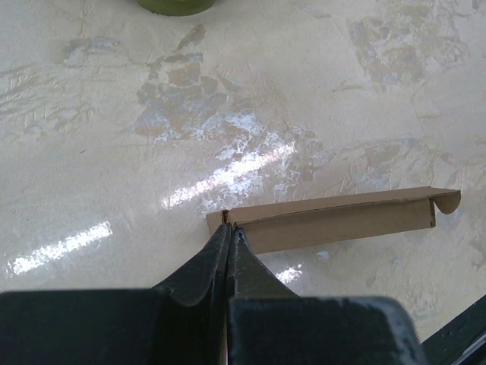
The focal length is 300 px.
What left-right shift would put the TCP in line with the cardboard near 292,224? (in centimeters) 3.2 centimeters right, more or less.
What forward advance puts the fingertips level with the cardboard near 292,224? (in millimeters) The cardboard near 292,224 is 9 millimeters ahead.
